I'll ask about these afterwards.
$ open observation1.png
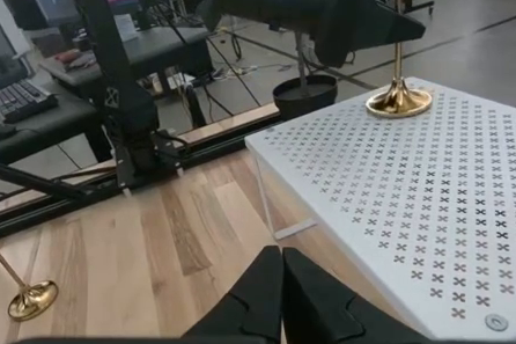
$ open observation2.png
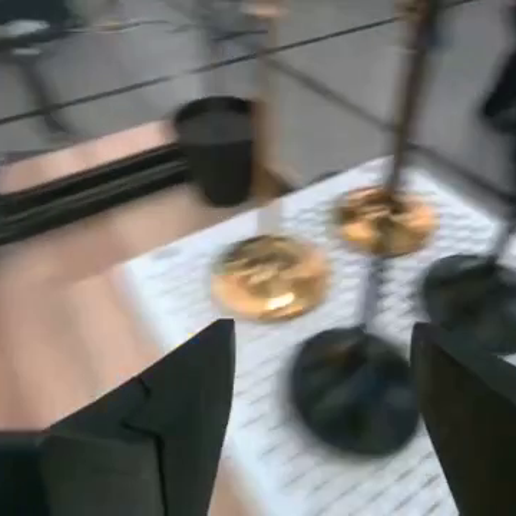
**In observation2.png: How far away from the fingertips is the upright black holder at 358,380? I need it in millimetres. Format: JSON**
{"estimate_mm": 116}

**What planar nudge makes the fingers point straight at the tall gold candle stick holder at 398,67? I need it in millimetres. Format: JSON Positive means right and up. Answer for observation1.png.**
{"right_mm": 151, "up_mm": 45}

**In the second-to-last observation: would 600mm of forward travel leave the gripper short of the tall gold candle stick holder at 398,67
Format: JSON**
{"estimate": false}

